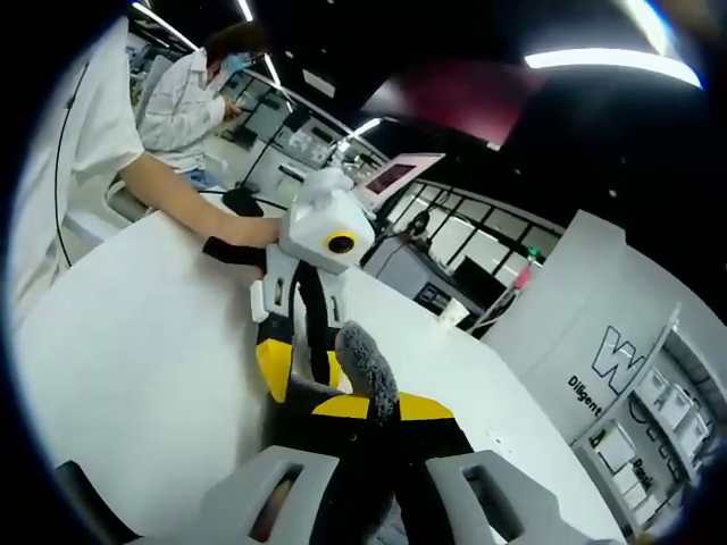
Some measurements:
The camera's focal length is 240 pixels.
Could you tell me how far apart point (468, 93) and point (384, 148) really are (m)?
roughly 5.886 metres
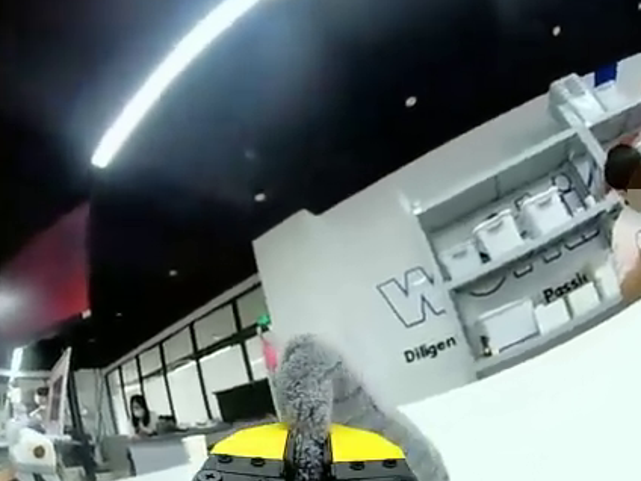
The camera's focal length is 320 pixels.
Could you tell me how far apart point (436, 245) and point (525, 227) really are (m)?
roughly 0.886 metres
